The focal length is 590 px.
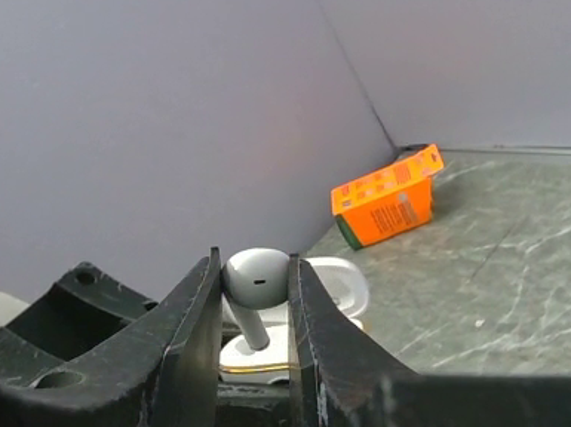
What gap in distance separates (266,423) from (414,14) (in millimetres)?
733

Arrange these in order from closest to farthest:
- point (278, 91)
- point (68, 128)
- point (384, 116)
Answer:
point (68, 128), point (278, 91), point (384, 116)

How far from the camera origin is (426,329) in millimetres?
651

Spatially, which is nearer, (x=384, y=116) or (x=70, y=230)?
(x=70, y=230)

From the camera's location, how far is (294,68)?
89.2cm

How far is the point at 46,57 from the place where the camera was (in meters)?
0.676

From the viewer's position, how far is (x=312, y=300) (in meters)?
0.115

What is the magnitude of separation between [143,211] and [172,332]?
69.6cm

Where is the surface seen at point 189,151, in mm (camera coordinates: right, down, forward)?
(-133, -85, 802)

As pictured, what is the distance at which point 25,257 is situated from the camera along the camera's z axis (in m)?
0.688

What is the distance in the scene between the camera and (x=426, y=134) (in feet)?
3.160

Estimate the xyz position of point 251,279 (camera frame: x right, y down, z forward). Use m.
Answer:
(-0.009, 0.017, 0.149)

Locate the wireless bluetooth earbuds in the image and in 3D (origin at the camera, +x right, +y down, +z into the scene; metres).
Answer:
(260, 277), at (-0.006, 0.016, 0.149)

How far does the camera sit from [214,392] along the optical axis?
0.468ft

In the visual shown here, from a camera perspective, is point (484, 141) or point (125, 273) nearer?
point (125, 273)

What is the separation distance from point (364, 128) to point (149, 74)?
0.393 meters

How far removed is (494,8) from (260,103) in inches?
13.45

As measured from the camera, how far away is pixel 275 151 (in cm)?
88.8
